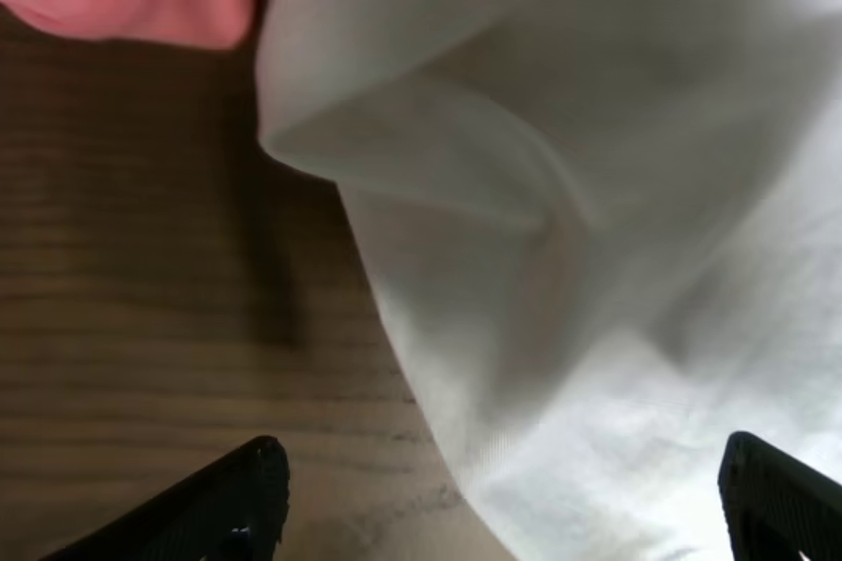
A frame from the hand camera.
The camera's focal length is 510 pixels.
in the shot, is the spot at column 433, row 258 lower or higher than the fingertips higher
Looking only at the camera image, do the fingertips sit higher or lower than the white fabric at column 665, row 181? lower
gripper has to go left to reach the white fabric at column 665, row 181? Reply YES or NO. NO
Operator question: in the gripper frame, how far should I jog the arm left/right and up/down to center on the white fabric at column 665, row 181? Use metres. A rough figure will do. right 0.04 m; up 0.04 m
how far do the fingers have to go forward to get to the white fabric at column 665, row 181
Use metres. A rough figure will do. about 0.04 m
